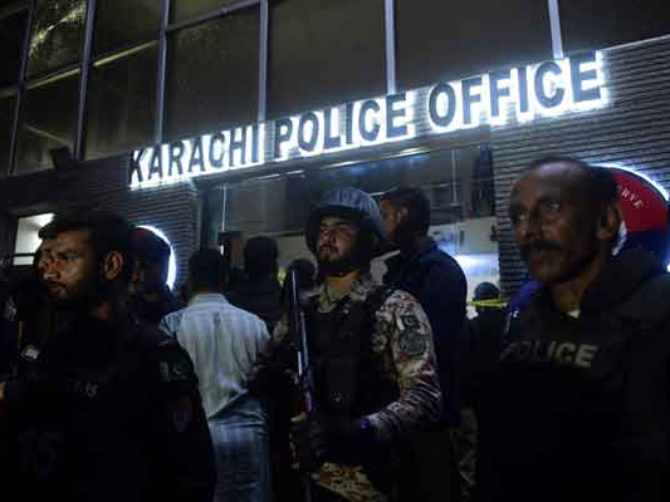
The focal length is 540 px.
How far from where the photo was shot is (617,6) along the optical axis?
570 cm

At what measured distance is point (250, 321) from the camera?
10.3ft

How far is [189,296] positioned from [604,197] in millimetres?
2404

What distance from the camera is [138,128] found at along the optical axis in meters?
8.15

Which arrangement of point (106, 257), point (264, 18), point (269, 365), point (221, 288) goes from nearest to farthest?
1. point (106, 257)
2. point (269, 365)
3. point (221, 288)
4. point (264, 18)

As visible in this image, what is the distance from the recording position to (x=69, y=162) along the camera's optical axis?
8.20 meters

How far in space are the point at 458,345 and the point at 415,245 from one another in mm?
660

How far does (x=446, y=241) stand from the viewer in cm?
610

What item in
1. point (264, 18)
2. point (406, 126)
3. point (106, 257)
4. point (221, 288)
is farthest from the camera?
point (264, 18)

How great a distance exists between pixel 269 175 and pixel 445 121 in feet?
7.61

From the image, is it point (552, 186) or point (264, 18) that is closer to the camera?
point (552, 186)

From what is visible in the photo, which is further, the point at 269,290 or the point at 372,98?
the point at 372,98

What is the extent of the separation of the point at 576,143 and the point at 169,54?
6.02 m

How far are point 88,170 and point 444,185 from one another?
212 inches

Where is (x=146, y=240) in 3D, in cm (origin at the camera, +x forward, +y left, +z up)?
(355, 126, 7)

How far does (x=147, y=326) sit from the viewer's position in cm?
202

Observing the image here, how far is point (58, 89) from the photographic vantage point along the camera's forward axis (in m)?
9.12

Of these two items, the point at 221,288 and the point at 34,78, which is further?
the point at 34,78

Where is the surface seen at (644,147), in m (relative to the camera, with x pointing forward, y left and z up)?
(5.00, -2.73, 0.92)

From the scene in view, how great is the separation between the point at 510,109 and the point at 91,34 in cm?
705

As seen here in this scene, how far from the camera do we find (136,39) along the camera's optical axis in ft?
27.9

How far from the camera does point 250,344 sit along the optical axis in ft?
9.98

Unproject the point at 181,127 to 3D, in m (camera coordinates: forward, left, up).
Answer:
(7.82, 2.25, 1.82)
